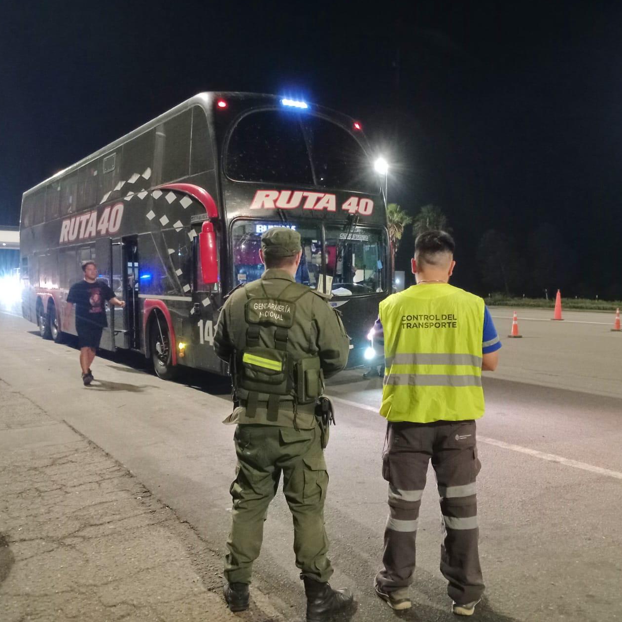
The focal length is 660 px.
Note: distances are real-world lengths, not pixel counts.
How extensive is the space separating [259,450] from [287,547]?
3.97 ft

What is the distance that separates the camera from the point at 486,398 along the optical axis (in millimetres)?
8786

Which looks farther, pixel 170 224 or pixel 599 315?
pixel 599 315

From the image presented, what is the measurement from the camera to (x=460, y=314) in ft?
10.5

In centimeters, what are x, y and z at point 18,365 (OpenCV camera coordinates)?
(-541, 102, 1217)

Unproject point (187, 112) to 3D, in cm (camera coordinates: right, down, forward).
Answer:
(-175, -281, 930)

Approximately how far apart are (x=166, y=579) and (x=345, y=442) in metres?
3.16

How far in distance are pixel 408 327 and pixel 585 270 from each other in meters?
78.6

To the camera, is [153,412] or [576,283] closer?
[153,412]

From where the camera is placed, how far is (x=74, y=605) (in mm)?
3288

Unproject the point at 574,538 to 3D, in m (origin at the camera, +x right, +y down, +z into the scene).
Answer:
(1.62, 1.40, 4.05)

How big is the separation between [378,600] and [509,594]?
673mm

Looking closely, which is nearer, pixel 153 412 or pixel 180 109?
pixel 153 412

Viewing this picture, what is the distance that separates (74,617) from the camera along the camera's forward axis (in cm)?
317

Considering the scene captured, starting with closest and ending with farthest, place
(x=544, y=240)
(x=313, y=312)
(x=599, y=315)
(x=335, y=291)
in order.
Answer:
(x=313, y=312) < (x=335, y=291) < (x=599, y=315) < (x=544, y=240)

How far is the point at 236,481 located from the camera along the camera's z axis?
324cm

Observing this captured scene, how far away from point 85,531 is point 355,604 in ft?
6.42

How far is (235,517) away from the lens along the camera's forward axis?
3148mm

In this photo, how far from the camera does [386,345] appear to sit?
3410mm

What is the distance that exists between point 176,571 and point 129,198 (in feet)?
28.2

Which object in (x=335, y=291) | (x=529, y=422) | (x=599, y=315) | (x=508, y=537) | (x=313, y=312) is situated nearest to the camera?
(x=313, y=312)

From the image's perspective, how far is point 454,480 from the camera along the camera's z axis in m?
3.17

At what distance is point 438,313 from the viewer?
324 cm
